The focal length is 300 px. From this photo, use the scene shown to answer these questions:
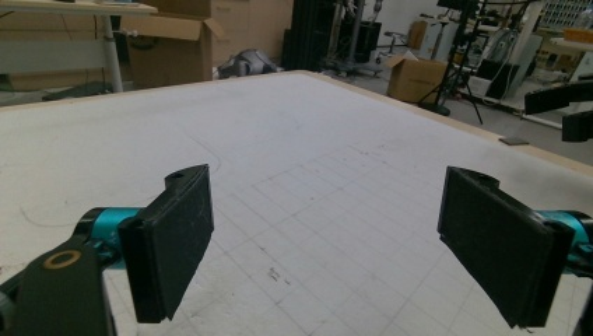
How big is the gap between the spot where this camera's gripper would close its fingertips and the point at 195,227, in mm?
48

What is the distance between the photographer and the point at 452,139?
15.98 inches

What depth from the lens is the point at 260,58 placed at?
8.113 ft

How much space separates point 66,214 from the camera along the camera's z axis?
201 millimetres

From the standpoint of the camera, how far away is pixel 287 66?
2651 mm

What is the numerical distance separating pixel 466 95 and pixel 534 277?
339.5 centimetres

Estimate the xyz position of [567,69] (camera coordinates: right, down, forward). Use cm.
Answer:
(335.8, -122.5, 374.7)

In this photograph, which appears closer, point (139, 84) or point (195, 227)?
point (195, 227)

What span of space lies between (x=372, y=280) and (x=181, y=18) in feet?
6.911

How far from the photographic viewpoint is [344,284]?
0.590ft

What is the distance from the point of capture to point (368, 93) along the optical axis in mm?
624

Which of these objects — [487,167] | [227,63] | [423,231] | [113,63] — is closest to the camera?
[423,231]

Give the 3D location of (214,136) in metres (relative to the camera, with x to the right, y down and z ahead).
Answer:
(-0.088, -0.034, 0.326)

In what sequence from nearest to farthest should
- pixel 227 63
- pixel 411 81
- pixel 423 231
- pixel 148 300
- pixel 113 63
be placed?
pixel 148 300, pixel 423 231, pixel 113 63, pixel 227 63, pixel 411 81

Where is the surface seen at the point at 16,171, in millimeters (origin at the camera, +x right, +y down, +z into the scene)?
(-218, 3, 234)

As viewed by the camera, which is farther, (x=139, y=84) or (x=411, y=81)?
(x=411, y=81)

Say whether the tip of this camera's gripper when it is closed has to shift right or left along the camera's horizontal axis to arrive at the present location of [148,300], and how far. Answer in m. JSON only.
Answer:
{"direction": "left", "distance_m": 0.042}

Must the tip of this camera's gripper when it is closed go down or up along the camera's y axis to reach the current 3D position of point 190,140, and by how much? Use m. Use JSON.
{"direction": "up", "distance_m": 0.035}

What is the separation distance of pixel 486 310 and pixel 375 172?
15.0 centimetres

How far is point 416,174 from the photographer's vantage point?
0.309 meters

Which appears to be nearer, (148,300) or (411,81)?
(148,300)

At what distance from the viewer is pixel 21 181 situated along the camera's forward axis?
0.225 meters

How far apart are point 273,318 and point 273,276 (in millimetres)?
26

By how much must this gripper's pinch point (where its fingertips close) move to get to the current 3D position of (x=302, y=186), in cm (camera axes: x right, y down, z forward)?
(-0.4, 0.9, 15.1)

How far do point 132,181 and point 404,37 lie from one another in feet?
15.218

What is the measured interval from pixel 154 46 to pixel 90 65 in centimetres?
42.3

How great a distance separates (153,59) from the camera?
2043 mm
